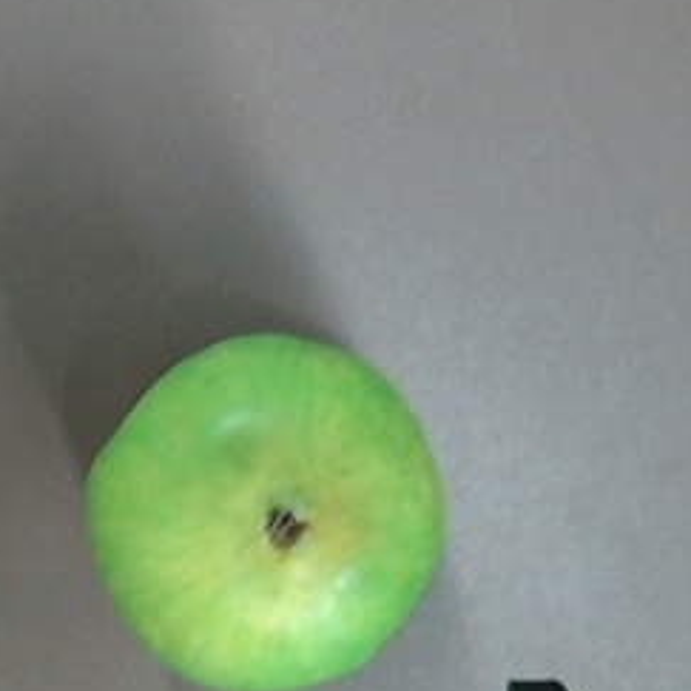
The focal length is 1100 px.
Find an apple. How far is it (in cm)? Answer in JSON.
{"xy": [265, 510], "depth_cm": 21.6}
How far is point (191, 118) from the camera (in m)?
0.283
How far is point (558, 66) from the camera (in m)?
0.280
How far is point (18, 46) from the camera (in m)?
0.286
